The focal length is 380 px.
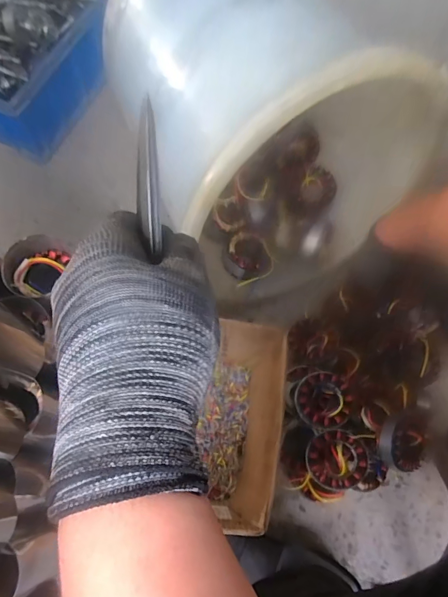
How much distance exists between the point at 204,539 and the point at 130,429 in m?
0.044

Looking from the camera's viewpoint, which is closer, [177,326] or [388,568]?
[177,326]

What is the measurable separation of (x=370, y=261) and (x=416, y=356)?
0.621 feet

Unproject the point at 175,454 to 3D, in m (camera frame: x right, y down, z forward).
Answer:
(-0.017, 0.054, 0.124)

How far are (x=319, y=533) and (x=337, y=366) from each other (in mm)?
288

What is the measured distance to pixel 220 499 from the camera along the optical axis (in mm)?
597

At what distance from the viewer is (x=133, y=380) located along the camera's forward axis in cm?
13.6

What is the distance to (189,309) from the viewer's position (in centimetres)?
16.3

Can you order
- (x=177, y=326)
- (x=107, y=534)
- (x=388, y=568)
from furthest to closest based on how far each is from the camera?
(x=388, y=568), (x=177, y=326), (x=107, y=534)

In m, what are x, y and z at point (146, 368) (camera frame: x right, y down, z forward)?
(-0.029, 0.027, 0.139)

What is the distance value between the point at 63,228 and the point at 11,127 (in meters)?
0.211

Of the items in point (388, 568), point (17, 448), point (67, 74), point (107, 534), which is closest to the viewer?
point (107, 534)

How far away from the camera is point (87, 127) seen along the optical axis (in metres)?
0.933

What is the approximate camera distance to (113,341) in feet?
0.485

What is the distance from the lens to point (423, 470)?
0.648 metres

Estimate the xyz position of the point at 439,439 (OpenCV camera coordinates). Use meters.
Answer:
(0.378, 0.250, 0.645)

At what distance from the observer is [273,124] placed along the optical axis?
0.441m

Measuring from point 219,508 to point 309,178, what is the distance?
0.607 m

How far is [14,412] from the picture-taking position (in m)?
0.422

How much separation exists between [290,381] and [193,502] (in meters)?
0.531

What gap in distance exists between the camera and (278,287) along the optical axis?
29.54 inches

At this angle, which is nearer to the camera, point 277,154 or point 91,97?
point 277,154

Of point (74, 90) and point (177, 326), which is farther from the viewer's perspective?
point (74, 90)
